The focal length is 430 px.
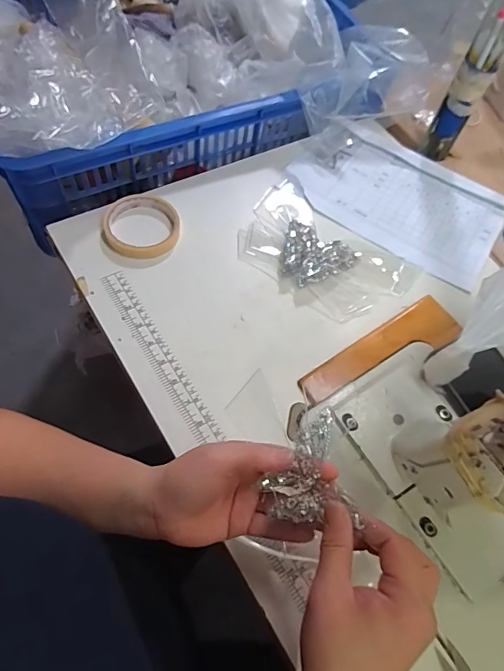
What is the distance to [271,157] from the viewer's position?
630mm

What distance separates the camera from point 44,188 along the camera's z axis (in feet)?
1.80

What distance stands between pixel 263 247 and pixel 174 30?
421mm

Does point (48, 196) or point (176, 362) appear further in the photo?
point (48, 196)

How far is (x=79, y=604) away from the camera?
25.2 cm

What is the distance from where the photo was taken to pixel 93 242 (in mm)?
516

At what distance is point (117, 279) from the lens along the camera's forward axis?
492mm

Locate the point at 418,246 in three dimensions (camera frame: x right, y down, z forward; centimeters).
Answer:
(22.1, -11.8, 57.5)

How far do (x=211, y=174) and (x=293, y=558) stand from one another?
476mm

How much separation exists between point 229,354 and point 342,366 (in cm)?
12.2

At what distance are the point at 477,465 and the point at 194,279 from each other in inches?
13.60

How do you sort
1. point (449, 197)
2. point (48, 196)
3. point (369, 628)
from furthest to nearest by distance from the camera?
point (449, 197), point (48, 196), point (369, 628)

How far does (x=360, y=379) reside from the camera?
0.46 meters

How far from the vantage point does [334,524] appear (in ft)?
0.92

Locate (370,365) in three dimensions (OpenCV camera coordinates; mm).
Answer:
(128, 32, 466)

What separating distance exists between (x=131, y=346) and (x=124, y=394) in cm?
78.0

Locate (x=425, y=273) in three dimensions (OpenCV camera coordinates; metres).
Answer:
(0.222, -0.080, 0.556)

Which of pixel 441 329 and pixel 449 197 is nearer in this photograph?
pixel 441 329

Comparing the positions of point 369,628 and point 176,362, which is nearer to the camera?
point 369,628

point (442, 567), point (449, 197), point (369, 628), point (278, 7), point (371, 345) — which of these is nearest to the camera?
point (369, 628)

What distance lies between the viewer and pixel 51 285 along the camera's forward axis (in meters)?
1.25

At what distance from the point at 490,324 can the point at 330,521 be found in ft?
0.77

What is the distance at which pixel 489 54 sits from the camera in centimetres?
52.0
